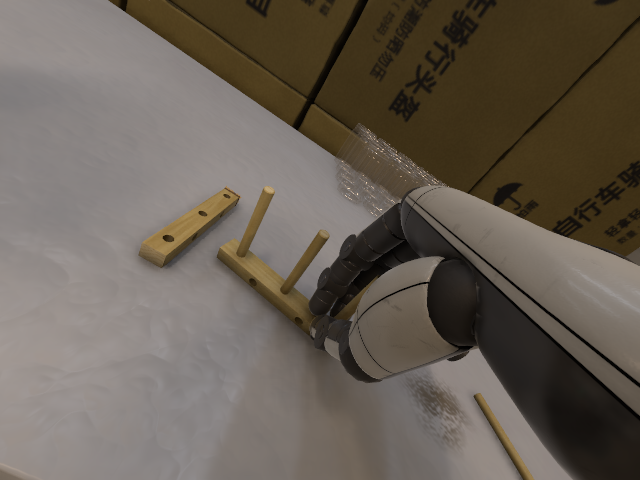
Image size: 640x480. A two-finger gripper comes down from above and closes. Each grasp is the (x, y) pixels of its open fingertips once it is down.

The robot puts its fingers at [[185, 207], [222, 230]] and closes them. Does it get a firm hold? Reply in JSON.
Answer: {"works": true}

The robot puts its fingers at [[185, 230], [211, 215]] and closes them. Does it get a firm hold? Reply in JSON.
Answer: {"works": false, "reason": "too_narrow"}

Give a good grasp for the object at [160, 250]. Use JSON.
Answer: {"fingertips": [[180, 210], [218, 233]]}

